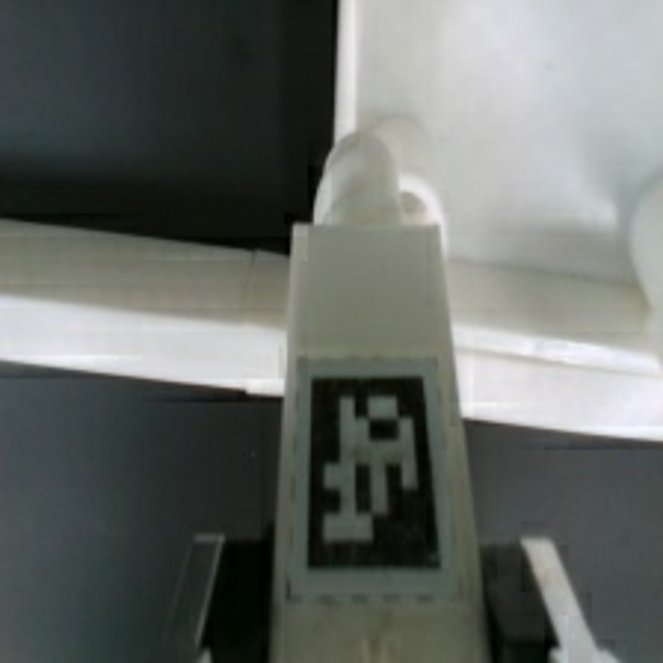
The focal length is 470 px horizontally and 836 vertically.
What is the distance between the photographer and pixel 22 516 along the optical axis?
282 millimetres

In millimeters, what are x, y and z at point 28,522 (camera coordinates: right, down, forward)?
(-187, 67, 284)

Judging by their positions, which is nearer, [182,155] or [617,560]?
[182,155]

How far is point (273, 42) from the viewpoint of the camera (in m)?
0.17

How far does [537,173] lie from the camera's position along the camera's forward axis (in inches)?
7.45

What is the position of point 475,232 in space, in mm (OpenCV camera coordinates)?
(59, -23, 200)

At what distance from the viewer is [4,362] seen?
0.776 ft

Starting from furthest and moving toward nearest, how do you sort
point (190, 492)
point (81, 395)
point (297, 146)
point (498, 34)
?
point (190, 492), point (81, 395), point (297, 146), point (498, 34)

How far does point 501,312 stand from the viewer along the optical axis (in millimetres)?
190

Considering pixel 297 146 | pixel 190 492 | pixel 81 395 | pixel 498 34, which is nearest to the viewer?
pixel 498 34

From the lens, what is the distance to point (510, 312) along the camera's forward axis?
19.0 cm

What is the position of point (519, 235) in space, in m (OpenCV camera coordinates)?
(0.078, -0.022, 0.200)

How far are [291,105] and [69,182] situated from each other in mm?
98

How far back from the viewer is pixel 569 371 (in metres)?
0.19

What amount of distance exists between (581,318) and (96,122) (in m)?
0.20

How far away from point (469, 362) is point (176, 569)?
0.20 metres

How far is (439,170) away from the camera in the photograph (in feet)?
0.62

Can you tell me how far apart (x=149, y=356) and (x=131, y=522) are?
0.377 ft

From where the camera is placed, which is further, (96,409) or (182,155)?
(96,409)

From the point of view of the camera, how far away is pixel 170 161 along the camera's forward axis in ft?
0.64

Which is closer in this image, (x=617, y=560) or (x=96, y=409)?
(x=96, y=409)

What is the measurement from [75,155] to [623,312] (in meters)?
0.23

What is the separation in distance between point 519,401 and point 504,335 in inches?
0.83
